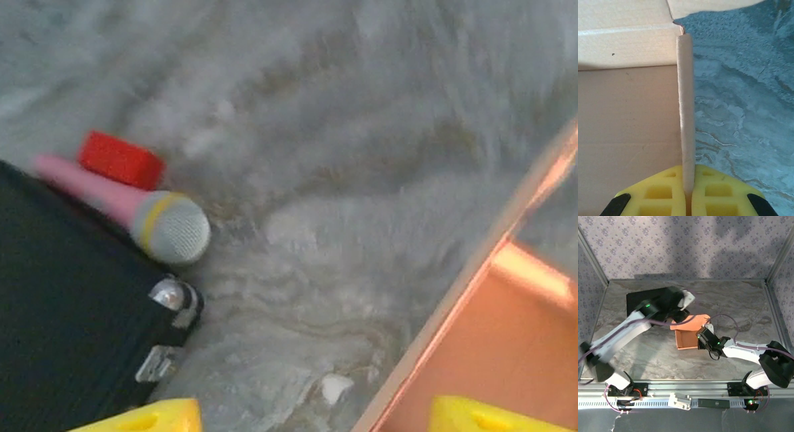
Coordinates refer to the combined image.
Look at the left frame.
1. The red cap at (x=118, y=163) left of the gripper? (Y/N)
Y
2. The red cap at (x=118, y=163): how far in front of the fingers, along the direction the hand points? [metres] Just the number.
0.318
